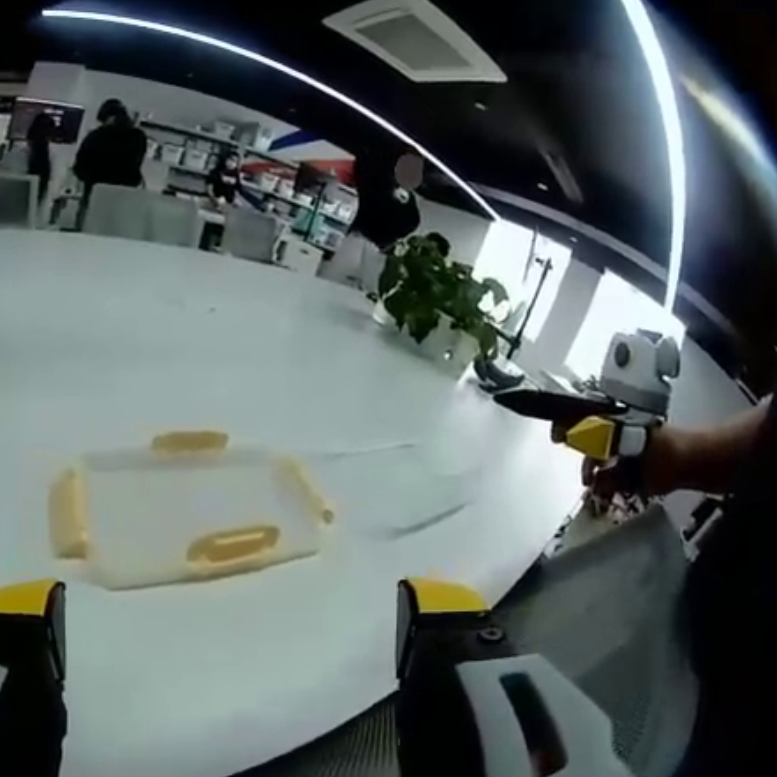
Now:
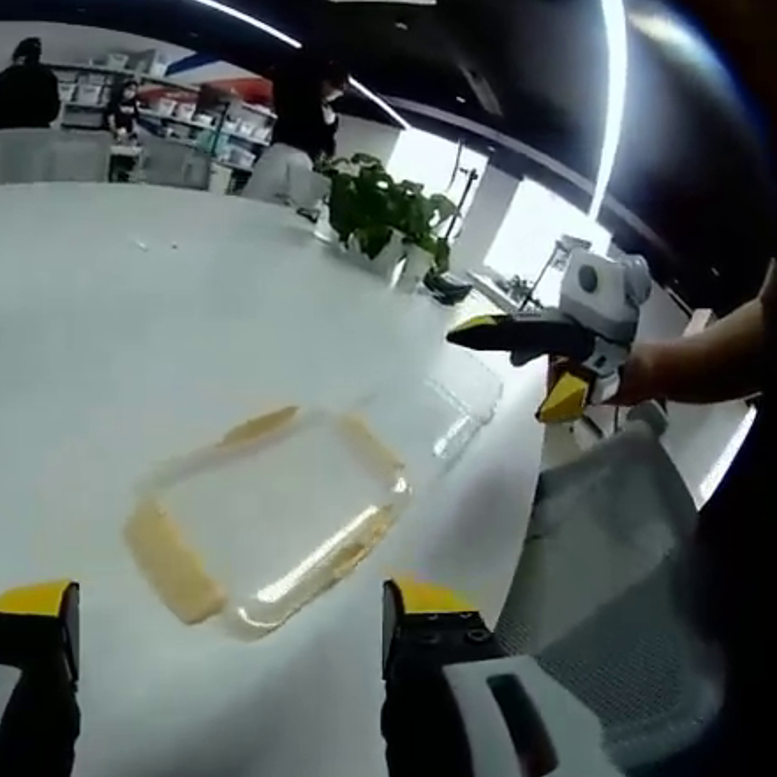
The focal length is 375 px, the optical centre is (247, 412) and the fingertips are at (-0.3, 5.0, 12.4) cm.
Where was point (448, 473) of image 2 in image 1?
[392, 540]
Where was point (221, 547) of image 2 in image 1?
[111, 520]
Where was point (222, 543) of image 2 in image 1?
[114, 518]
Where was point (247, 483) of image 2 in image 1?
[161, 486]
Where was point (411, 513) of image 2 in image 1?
[320, 559]
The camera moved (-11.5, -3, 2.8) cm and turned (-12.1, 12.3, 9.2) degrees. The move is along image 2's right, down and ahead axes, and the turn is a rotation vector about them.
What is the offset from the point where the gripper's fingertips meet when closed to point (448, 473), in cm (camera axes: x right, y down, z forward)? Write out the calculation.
In image 1: (392, 540)
Lens distortion: too large to triangulate
Depth by eye ~ 30.6 cm
Right of the camera ~ 18.5 cm
Down from the camera ~ 5.6 cm
From the fingertips = (right, down, depth) - fingertips = (18.5, 5.6, 30.6) - (-0.3, 5.0, 12.4) = (18.8, 0.6, 18.2) cm
Between the fingers? no
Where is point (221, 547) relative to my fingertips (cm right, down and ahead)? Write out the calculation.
In image 1: (111, 520)
Lens distortion: small
With the camera's turn undone = (111, 520) rotated by (12.1, -12.3, -9.2) degrees = (34, 473)
Parallax in x = 34 - 221 = -187 px
Pixels from centre = 34 - 247 = -213 px
Depth = (focal length * move right - pixels from centre * move ahead) / parallax = (375 * (-11.5) - (-213) * 2.8) / (-187) = (-4312.5 - (-596.4)) / (-187) = -3716.1 / (-187) = 19.9 cm
Right of the camera ~ -1.5 cm
Down from the camera ~ 7.5 cm
From the fingertips = (right, down, depth) - fingertips = (-1.5, 7.5, 19.9) - (-0.3, 5.0, 12.4) = (-1.2, 2.5, 7.5) cm
Between the fingers? no
